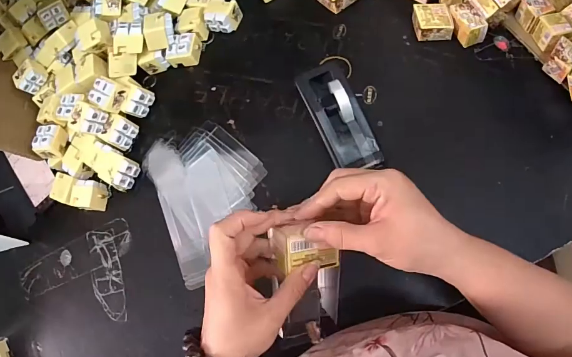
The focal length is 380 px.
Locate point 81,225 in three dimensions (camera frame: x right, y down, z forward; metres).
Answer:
(-0.329, 0.063, 0.554)

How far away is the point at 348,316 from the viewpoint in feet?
1.526

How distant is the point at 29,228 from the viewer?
23.34 inches

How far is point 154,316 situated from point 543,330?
18.71 inches

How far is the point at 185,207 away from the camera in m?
0.506

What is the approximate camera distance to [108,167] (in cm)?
50.8

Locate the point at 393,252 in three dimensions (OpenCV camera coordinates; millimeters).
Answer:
(81, 53, 276)

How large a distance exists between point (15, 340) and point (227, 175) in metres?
0.521

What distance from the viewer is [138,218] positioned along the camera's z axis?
0.532 meters

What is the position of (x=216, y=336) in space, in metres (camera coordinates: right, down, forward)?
(-0.056, 0.125, 0.283)

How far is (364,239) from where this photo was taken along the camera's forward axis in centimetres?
28.0

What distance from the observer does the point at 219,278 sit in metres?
0.283

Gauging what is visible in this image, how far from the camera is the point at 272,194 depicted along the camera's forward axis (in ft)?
1.630

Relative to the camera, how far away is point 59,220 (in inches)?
22.59

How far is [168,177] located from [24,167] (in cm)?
29.1
